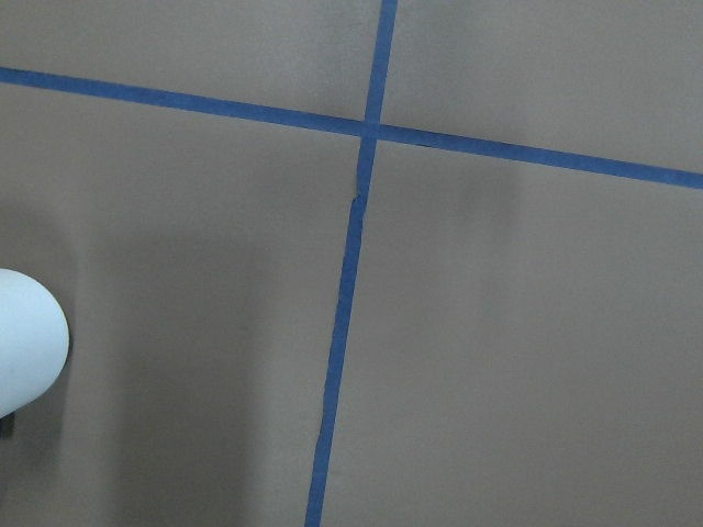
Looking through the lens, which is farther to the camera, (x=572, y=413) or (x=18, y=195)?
(x=572, y=413)

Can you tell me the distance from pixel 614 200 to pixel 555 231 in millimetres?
45

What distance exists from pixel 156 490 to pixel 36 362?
11.3 centimetres

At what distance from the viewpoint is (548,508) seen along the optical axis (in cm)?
34.3

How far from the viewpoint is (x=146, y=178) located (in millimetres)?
322

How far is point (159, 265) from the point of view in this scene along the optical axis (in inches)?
12.79

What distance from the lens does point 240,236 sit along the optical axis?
32.6 centimetres

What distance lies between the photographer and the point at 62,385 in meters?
0.325

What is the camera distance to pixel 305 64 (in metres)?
0.324

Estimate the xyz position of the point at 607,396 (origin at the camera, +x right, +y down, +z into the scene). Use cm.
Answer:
(17.2, 9.1, 34.2)

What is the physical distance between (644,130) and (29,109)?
0.396 m

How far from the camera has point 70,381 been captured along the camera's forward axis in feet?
1.067

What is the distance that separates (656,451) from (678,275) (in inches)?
4.78

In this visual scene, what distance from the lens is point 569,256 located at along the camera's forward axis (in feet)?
1.104

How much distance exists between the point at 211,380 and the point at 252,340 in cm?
3.7

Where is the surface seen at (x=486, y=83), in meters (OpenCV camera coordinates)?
(0.086, -0.116, 0.329)

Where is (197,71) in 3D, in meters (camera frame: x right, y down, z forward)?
(-0.098, -0.120, 0.321)

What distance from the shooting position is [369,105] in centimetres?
32.6

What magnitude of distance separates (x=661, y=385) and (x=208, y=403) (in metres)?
0.304
